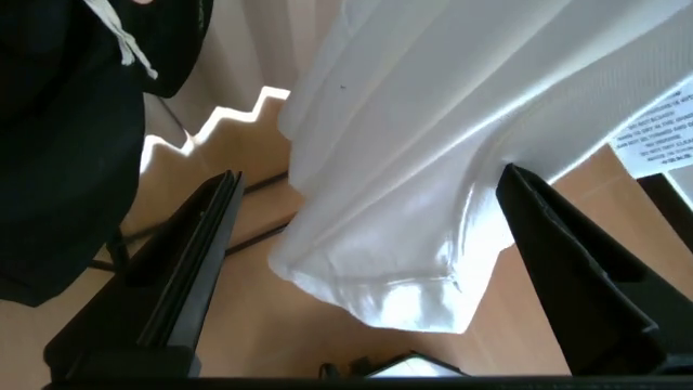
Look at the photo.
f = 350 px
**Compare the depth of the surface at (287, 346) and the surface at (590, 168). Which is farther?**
surface at (590, 168)

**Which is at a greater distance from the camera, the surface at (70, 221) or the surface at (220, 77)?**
surface at (220, 77)

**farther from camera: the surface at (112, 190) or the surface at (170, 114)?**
surface at (170, 114)

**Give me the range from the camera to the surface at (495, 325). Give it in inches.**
44.1

